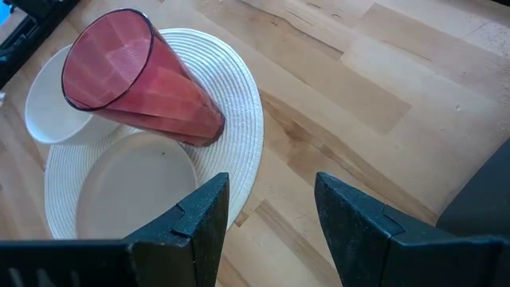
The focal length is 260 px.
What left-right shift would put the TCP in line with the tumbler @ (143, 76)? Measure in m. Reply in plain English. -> To be in line with the tumbler @ (143, 76), the fingertips should slide 0.090m left.
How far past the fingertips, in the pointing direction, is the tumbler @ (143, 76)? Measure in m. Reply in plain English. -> The forward distance from the fingertips along the approach axis to the tumbler @ (143, 76) is 0.095m.
